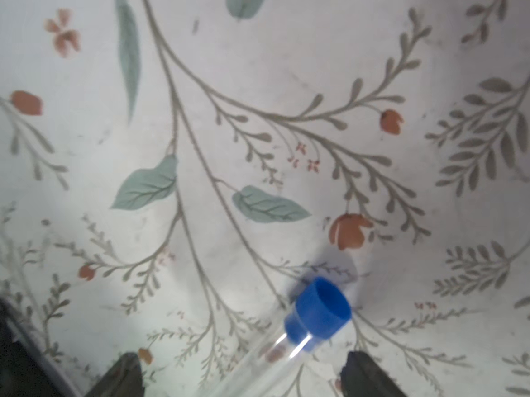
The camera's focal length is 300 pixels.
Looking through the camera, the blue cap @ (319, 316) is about 9 cm away.
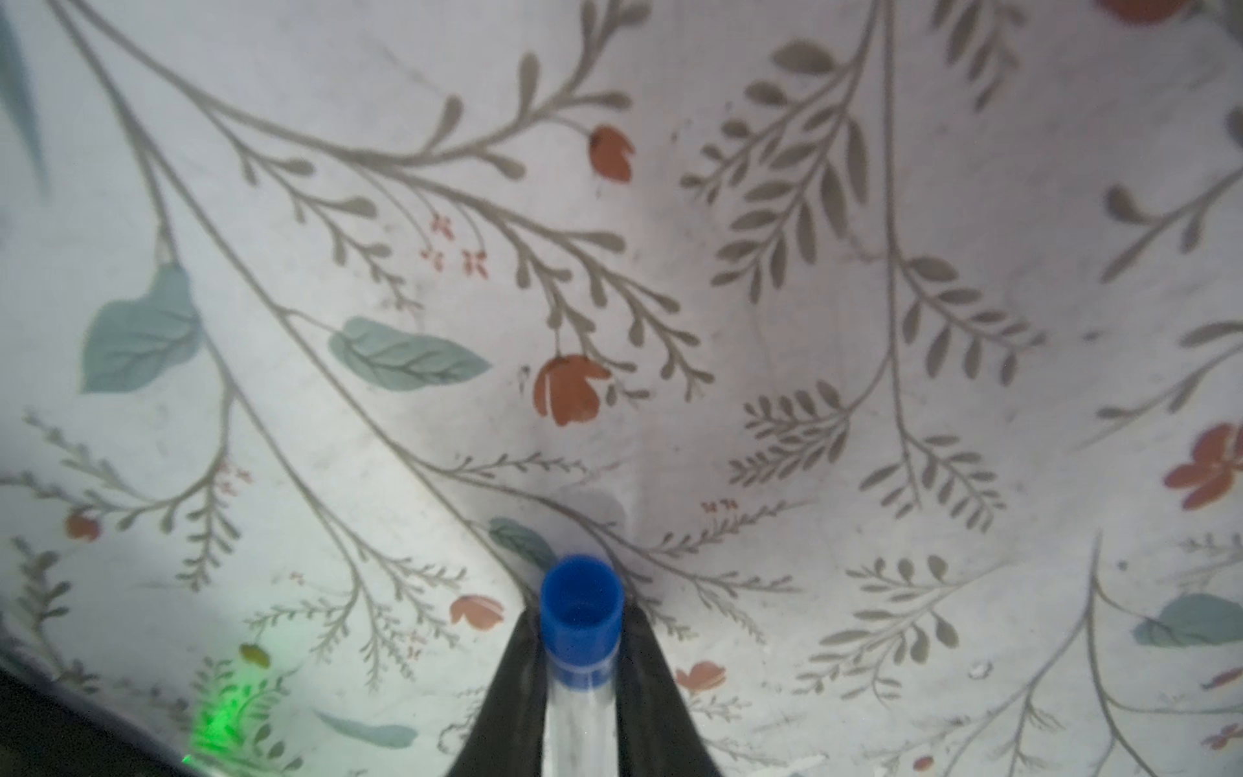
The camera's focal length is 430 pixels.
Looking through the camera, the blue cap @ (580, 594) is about 8 cm away.
